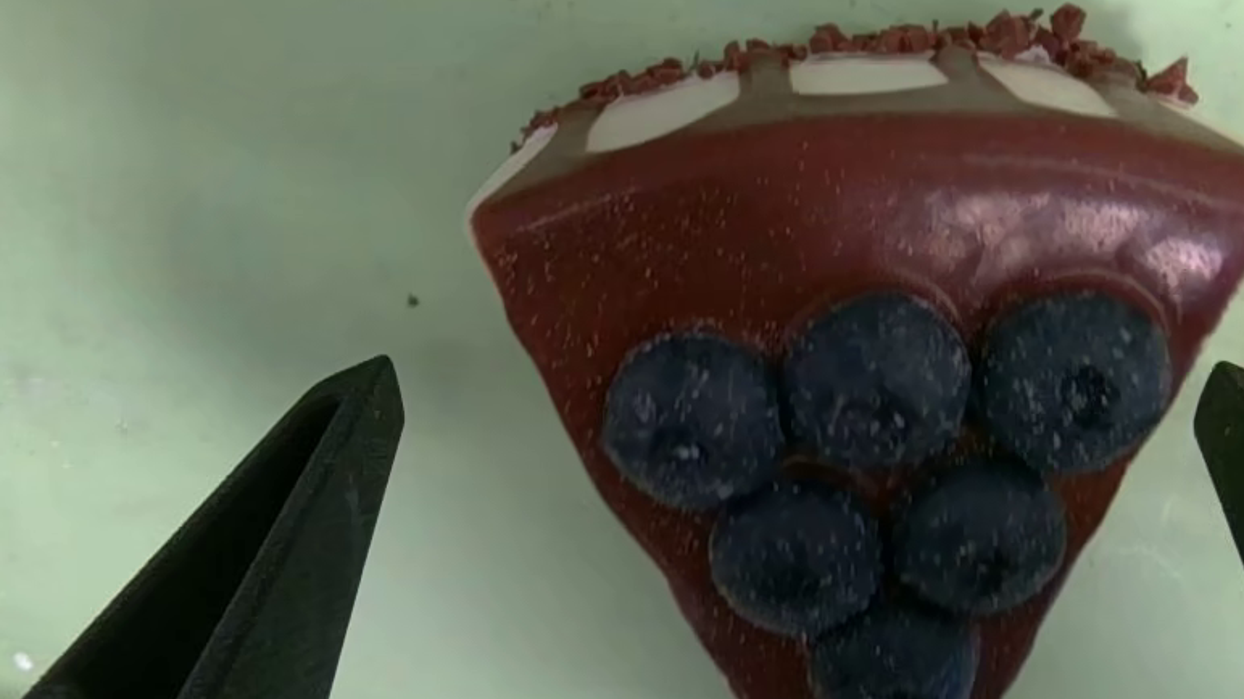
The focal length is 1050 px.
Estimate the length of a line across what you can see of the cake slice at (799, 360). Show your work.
Actual span: about 6.4 cm
Endpoints: (488, 182), (1095, 529)
Span in the image = sqrt((1095 - 488)^2 + (529 - 182)^2) = 699 px
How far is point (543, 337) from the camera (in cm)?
9.2
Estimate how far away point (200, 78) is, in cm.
12.8
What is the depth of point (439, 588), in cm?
15.4
